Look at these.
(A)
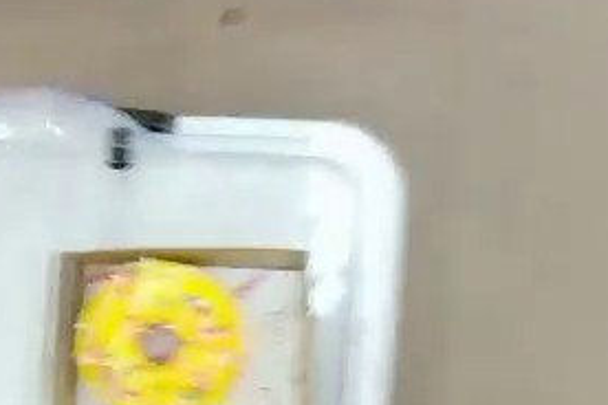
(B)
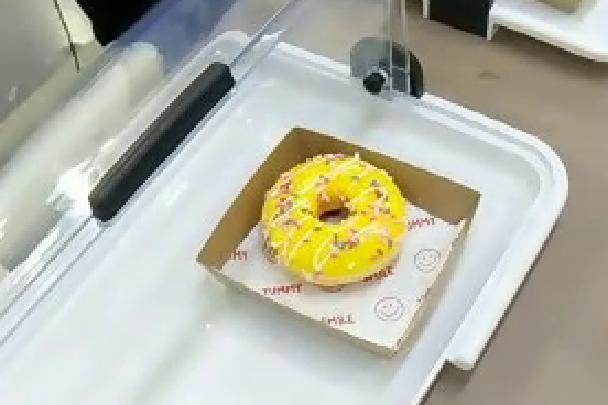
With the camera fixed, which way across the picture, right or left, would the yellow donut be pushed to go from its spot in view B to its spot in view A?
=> Left.
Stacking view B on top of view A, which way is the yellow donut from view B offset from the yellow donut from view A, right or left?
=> Right.
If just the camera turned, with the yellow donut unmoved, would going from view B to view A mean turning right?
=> Yes.
